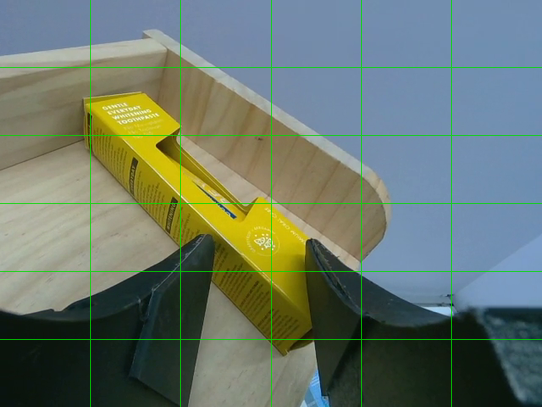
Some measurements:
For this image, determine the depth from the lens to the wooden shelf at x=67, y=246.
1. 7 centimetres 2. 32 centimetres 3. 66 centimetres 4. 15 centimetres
4. 15 centimetres

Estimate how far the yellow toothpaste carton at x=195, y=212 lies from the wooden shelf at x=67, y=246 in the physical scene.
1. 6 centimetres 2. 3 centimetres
1. 6 centimetres

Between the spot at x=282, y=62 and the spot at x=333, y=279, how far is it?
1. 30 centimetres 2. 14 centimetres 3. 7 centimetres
1. 30 centimetres

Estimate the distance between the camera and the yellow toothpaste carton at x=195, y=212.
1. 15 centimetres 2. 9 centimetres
1. 15 centimetres

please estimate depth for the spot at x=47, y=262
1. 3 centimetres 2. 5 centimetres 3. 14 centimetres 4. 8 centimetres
3. 14 centimetres

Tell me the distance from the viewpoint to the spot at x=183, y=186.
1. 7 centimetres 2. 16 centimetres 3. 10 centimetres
2. 16 centimetres

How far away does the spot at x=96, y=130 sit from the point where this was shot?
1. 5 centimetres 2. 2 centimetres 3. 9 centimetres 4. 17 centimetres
4. 17 centimetres

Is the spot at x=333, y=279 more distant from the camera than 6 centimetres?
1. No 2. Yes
2. Yes

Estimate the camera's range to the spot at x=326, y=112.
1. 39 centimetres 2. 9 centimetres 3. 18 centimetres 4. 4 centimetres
1. 39 centimetres

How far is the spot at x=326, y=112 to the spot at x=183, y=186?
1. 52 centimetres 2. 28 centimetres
2. 28 centimetres

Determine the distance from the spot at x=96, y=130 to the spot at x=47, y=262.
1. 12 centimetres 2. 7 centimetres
2. 7 centimetres

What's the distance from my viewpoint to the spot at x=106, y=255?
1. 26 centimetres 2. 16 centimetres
2. 16 centimetres

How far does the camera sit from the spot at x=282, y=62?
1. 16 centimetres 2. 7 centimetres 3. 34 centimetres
3. 34 centimetres

